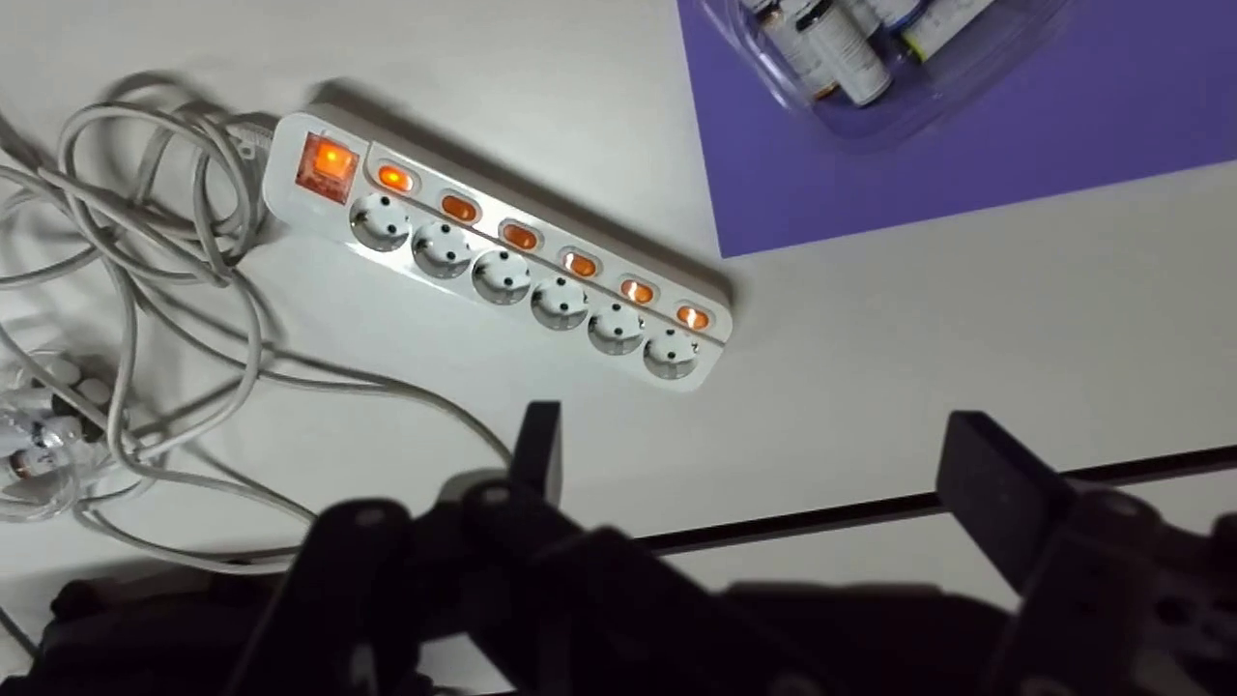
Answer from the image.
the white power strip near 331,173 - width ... 78 millimeters
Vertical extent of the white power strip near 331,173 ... 39 millimeters
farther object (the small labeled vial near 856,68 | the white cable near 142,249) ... the white cable
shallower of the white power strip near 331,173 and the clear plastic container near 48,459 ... the white power strip
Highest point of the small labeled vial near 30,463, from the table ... 61 millimeters
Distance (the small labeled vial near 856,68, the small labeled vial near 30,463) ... 634 millimeters
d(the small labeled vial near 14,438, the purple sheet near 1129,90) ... 780 millimeters
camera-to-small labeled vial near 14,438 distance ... 511 millimeters
